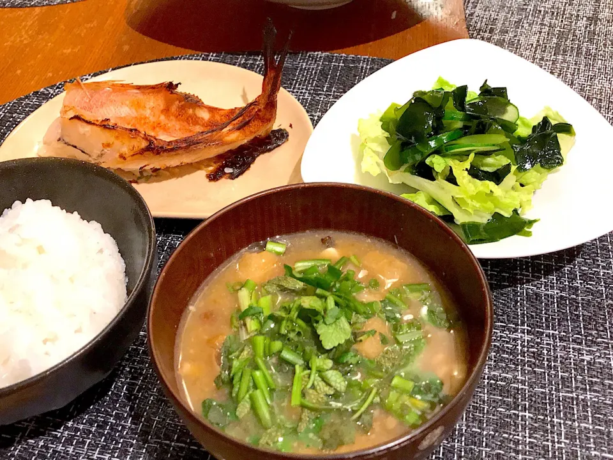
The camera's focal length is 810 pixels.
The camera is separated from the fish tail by 40.6 cm.
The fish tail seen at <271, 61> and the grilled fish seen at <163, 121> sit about 6.2 cm from each other.
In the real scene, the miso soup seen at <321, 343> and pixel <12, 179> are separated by 15.5 cm, point to point.
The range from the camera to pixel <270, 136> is 41.0 cm.
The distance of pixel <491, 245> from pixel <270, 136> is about 13.3 cm.
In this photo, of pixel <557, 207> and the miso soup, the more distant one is pixel <557, 207>.
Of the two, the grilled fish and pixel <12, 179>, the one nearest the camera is pixel <12, 179>.
